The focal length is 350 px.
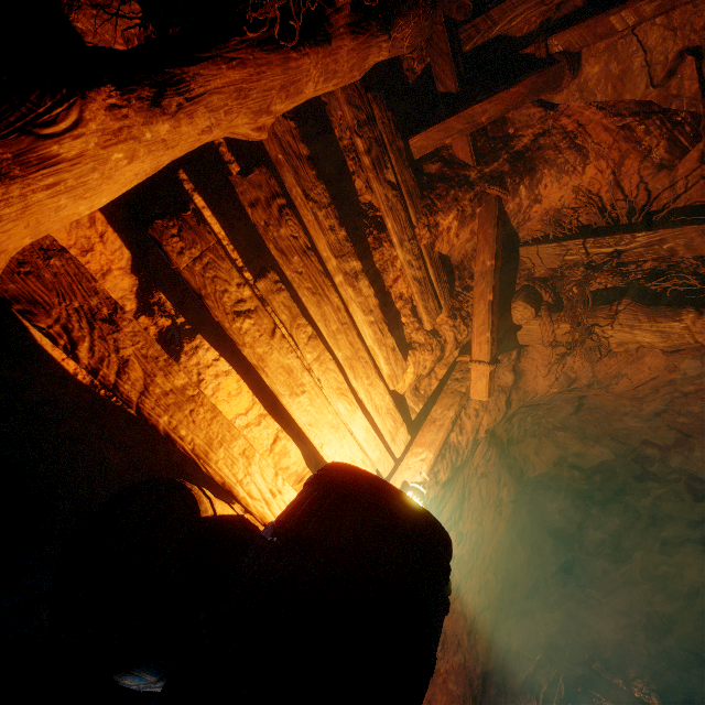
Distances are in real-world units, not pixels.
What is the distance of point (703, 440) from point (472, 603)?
362cm

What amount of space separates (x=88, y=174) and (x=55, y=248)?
35cm

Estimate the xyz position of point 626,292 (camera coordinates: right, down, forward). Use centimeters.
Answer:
(268, -59, 345)

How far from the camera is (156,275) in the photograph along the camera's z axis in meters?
1.99

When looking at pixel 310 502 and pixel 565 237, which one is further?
pixel 565 237

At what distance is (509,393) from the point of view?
4363mm

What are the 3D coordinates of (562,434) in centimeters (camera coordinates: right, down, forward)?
(336, 131, 564)

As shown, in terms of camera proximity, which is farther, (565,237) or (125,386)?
(565,237)

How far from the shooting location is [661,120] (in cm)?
258

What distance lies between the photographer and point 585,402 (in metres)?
4.82

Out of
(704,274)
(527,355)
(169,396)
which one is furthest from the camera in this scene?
(527,355)

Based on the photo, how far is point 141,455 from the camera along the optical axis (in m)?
1.96

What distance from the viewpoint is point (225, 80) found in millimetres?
1305

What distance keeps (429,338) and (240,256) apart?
5.87ft

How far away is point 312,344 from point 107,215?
4.00 ft

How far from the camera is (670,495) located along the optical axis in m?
5.30

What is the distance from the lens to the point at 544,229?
11.1 ft

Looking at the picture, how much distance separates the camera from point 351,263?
7.66 feet

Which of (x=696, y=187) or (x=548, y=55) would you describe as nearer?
(x=548, y=55)

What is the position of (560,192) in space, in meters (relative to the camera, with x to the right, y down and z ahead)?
(1.81, -1.40, 3.08)

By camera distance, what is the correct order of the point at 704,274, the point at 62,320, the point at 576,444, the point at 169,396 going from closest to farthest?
the point at 62,320, the point at 169,396, the point at 704,274, the point at 576,444

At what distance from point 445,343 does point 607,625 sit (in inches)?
349

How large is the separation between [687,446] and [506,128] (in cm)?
465
